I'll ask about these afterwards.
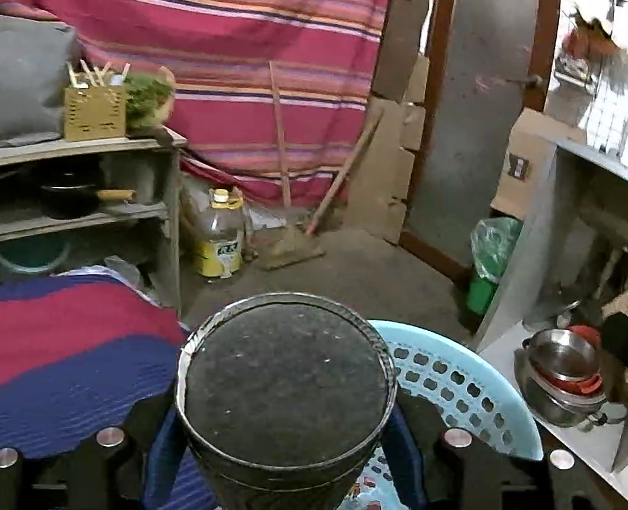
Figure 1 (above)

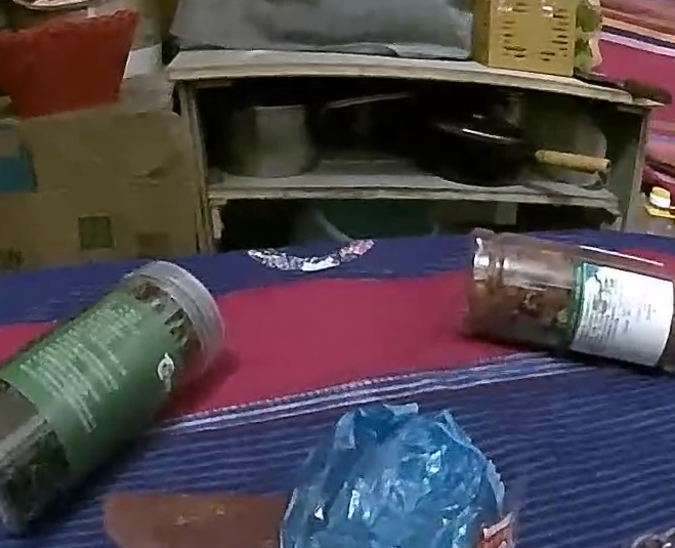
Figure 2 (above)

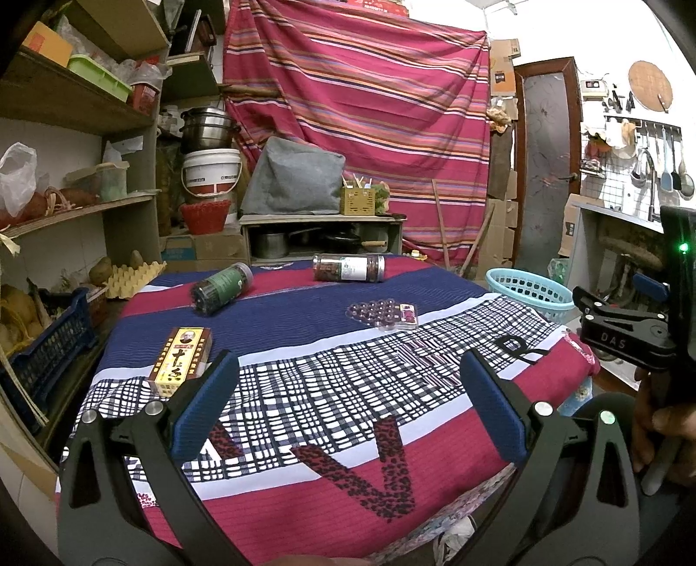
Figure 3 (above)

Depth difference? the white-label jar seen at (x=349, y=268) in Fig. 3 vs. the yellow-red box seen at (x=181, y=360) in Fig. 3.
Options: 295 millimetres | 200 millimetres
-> 295 millimetres
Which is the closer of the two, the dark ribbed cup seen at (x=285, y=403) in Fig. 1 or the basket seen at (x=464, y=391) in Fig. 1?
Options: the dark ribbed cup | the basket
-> the dark ribbed cup
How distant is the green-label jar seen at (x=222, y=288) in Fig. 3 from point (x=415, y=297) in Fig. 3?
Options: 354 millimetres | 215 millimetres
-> 354 millimetres
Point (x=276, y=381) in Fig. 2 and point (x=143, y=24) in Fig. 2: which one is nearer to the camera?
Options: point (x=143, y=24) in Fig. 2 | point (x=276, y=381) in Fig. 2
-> point (x=276, y=381) in Fig. 2
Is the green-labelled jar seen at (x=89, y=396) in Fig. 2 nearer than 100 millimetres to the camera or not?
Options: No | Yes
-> No
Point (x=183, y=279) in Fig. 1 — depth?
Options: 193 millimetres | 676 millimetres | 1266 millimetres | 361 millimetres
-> 1266 millimetres
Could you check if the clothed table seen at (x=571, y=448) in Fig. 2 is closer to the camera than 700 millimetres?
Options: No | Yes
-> Yes
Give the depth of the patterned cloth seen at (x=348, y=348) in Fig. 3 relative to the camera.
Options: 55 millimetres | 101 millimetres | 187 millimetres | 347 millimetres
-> 347 millimetres
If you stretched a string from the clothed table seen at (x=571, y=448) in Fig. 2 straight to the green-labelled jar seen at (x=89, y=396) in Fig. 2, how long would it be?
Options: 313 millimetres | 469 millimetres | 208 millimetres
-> 208 millimetres
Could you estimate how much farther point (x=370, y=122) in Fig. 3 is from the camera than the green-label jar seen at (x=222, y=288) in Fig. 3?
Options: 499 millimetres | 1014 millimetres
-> 1014 millimetres
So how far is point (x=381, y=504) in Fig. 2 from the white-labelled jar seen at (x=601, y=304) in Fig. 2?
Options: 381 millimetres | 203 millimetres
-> 203 millimetres
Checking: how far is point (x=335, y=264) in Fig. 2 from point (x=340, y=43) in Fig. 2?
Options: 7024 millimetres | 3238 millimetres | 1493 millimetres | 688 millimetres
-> 688 millimetres
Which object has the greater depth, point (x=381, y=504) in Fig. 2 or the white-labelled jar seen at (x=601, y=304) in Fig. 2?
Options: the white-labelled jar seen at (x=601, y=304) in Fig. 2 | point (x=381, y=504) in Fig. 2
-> the white-labelled jar seen at (x=601, y=304) in Fig. 2
